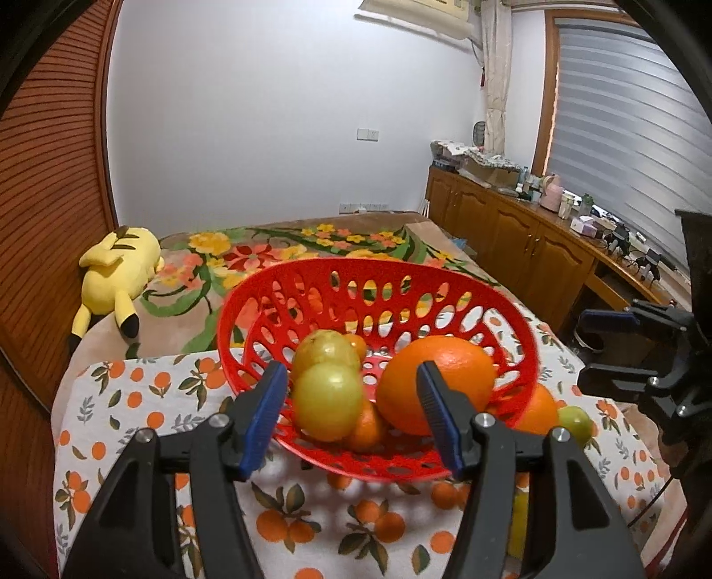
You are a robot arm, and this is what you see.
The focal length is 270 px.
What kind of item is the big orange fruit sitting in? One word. Basket
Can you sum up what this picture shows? A robot's gripper fingers are in front of a holder of fruit on a patterned cloth, with a plush toy, wooden cabinets and a window with a blind in the background.
What distance is the spot at pixel (304, 225) from the camera at (inches)? 50.8
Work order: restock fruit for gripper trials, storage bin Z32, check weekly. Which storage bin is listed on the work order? The work order lists storage bin Z32.
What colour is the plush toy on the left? Yellow, with some black
